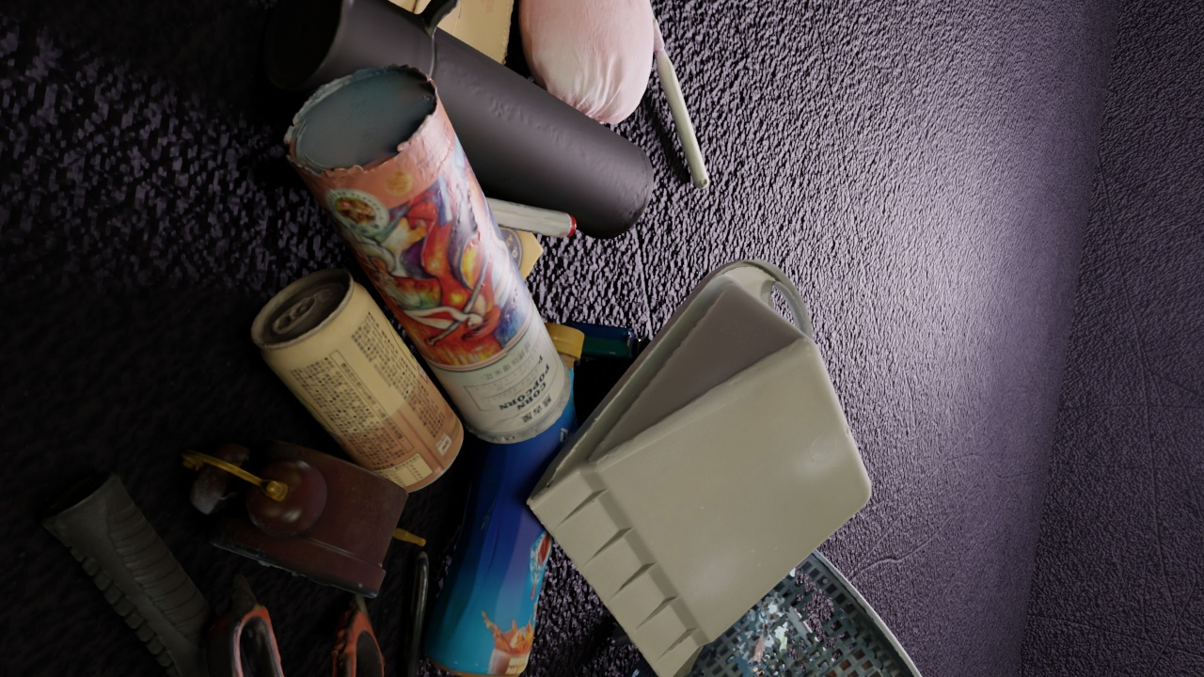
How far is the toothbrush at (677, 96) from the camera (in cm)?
66.1
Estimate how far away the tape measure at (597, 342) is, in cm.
59.5
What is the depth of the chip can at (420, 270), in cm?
43.9
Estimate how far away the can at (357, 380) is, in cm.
44.2
